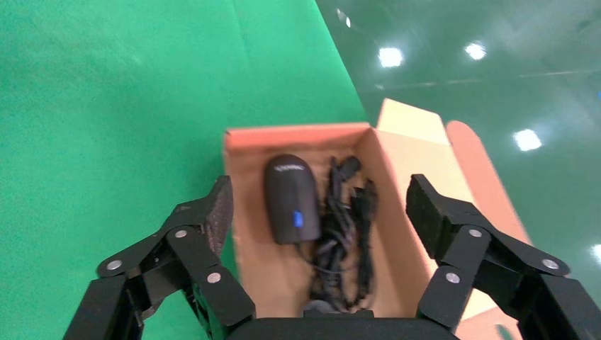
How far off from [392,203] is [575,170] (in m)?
0.42

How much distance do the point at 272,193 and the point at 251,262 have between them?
7.3cm

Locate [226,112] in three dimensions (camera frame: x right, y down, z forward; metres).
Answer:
(-0.095, -0.076, 0.387)

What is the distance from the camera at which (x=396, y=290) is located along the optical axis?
335mm

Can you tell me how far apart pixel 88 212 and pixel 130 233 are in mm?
44

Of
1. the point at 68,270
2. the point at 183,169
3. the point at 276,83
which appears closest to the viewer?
the point at 68,270

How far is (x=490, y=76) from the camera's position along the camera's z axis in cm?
58.6

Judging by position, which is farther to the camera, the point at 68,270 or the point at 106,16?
the point at 106,16

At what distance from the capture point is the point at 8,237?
0.872ft

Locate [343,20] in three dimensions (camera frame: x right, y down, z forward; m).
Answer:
(0.071, -0.265, 0.532)

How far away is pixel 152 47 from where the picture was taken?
0.40 metres

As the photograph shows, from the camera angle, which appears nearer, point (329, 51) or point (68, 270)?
point (68, 270)

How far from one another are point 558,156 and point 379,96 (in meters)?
0.35

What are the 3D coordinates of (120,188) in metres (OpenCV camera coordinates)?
(-0.183, 0.015, 0.308)

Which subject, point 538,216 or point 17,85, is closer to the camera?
point 17,85

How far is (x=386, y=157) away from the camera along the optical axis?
35.4 cm

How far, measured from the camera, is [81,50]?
0.38 m

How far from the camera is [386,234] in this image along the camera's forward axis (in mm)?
349

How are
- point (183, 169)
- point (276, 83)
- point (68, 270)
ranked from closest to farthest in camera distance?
1. point (68, 270)
2. point (183, 169)
3. point (276, 83)

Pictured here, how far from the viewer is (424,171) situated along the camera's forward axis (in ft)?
1.39

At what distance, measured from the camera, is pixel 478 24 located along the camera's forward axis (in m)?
0.66

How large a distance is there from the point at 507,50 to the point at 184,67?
0.65 m

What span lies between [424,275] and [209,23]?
0.43 m
